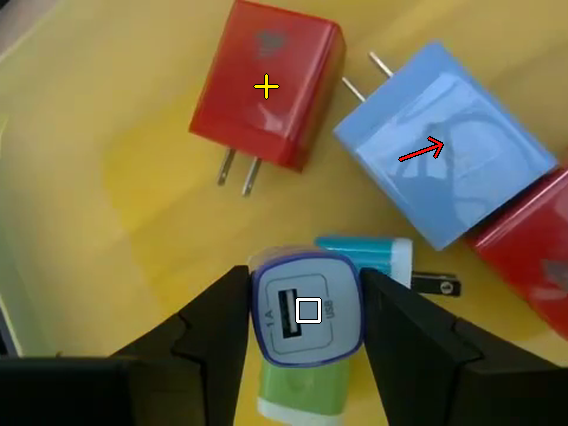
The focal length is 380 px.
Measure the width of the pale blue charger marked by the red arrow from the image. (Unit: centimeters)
The pale blue charger marked by the red arrow: about 5.4 cm.
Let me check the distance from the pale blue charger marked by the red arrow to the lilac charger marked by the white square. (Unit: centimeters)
I get 7.1 cm.
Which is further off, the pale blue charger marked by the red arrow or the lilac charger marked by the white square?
The pale blue charger is more distant.
